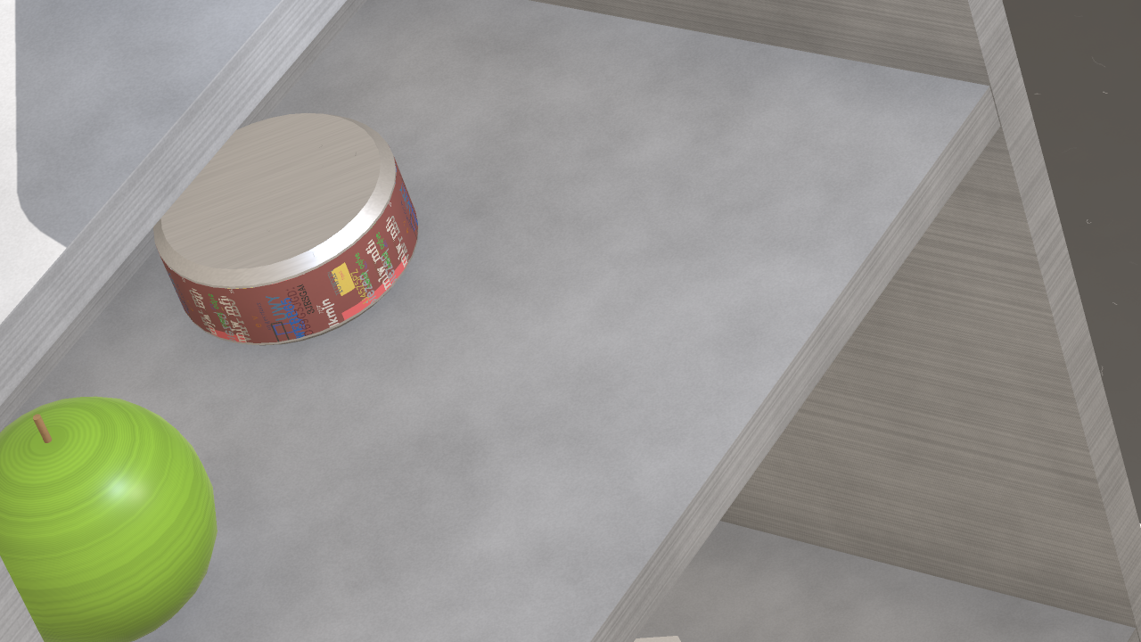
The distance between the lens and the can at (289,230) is 1.45 metres.
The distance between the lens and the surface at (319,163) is 1.47 metres.
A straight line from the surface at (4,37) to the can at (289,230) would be 0.30 metres long.
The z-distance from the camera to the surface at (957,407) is 1.60 metres.
